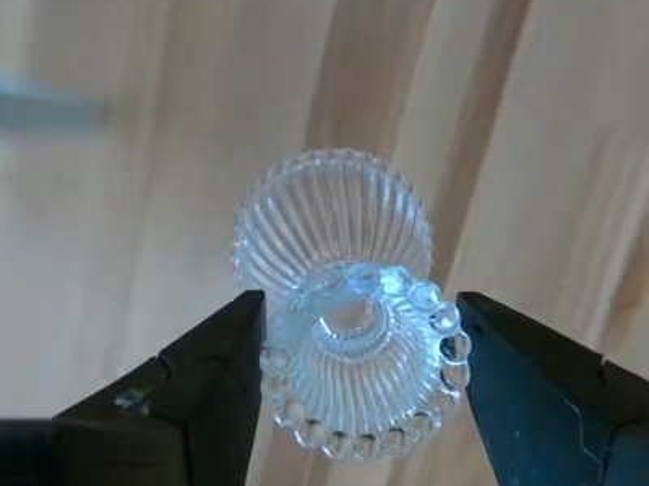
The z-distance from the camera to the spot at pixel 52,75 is 9.2 inches.
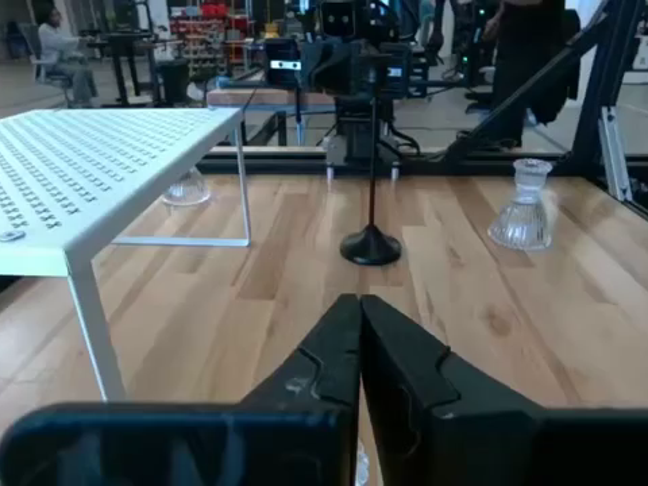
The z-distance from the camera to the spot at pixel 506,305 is 16.2 inches.
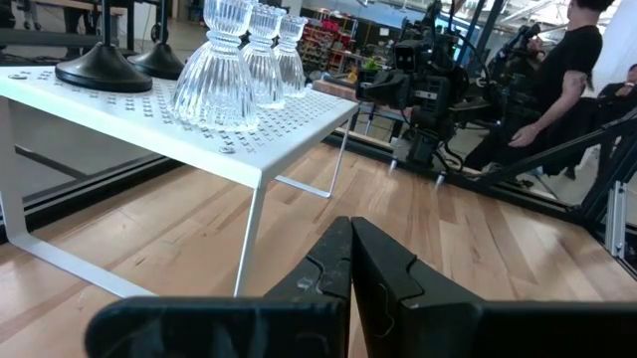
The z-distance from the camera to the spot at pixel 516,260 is 19.6 inches.
